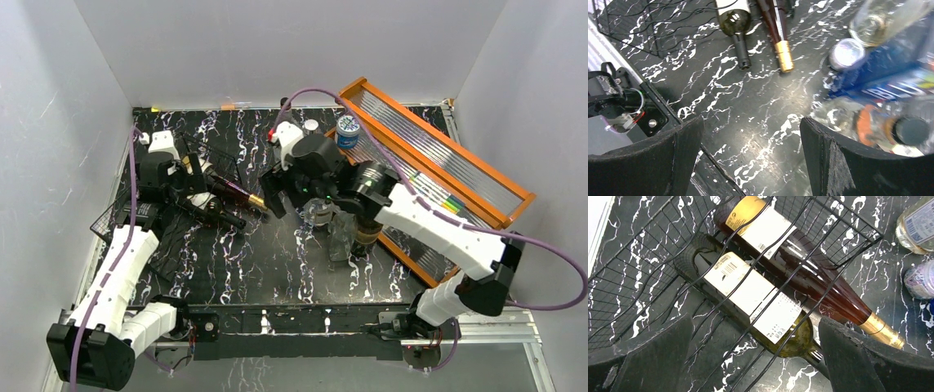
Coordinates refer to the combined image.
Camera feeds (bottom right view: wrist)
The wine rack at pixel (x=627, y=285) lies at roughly 34.1 cm from the camera.
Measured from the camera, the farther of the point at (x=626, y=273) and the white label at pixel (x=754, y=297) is the point at (x=626, y=273).
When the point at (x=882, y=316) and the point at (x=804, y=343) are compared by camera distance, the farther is the point at (x=882, y=316).
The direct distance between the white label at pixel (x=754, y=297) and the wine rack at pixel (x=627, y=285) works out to 22.7 cm.
